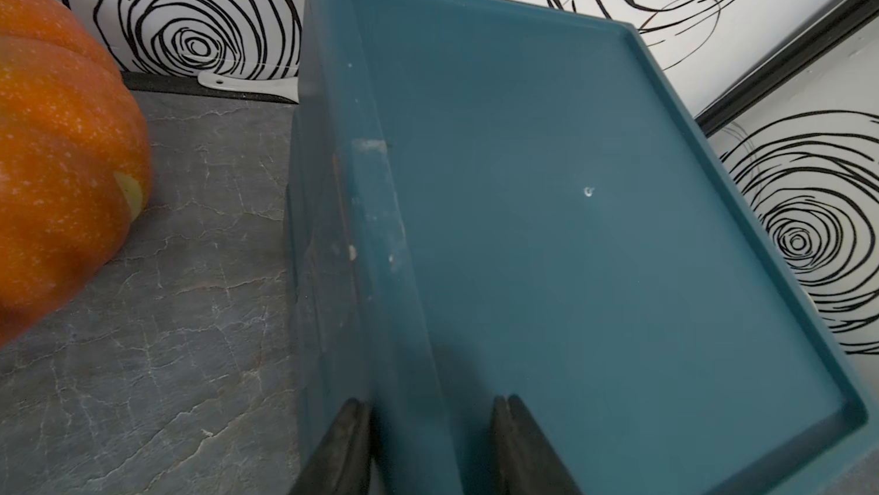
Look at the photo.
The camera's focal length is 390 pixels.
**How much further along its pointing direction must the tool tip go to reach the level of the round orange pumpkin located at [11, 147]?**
9.9 cm

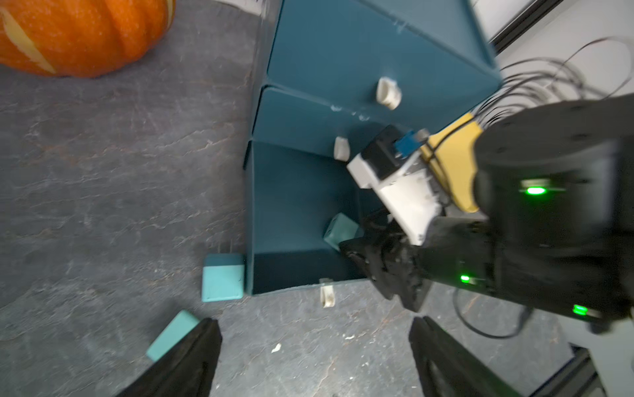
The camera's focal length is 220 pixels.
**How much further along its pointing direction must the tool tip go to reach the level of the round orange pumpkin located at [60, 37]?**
16.6 cm

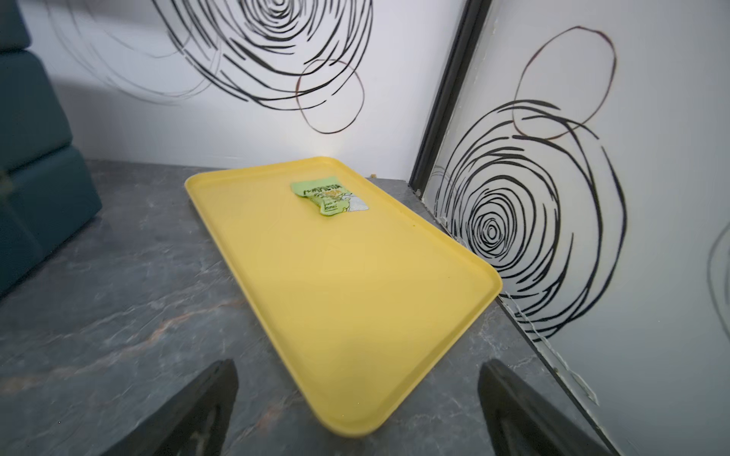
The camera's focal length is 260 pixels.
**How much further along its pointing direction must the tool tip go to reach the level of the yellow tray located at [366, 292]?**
15.5 cm

